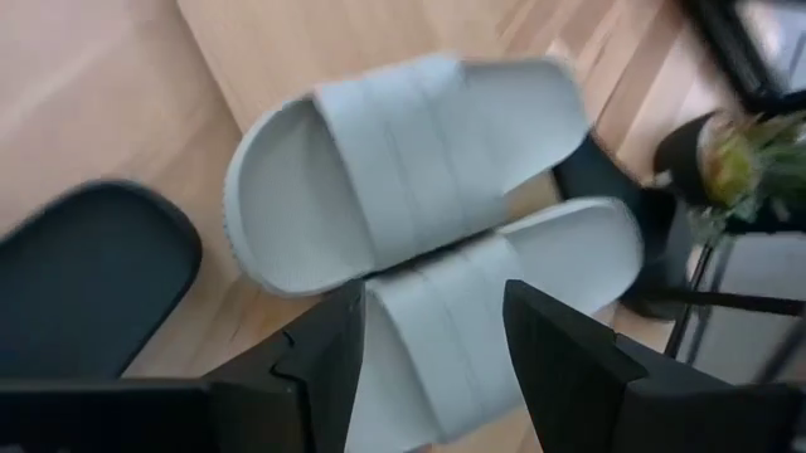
Give me the side offset to the pale slides at (x=416, y=189), measured from the fingertips. (Unit: centimeters) Leave out the unit. Count right as positive.
-0.5
How far forward until the jaws are level with the pale slides at (x=416, y=189) in centimeters? Leave out the unit.
9.0
